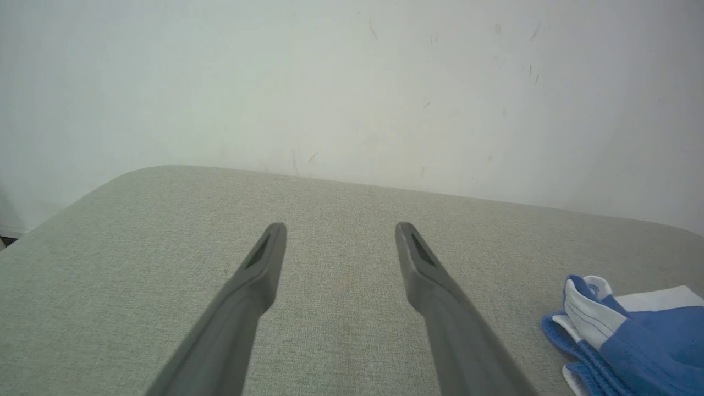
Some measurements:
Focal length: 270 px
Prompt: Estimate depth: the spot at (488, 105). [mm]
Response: 491 millimetres

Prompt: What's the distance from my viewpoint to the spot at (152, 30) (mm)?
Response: 446 millimetres

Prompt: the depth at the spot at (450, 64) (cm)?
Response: 46 centimetres

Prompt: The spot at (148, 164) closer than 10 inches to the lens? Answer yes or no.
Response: no

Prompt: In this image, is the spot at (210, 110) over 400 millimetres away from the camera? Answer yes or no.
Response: yes

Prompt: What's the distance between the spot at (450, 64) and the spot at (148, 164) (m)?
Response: 0.64 metres

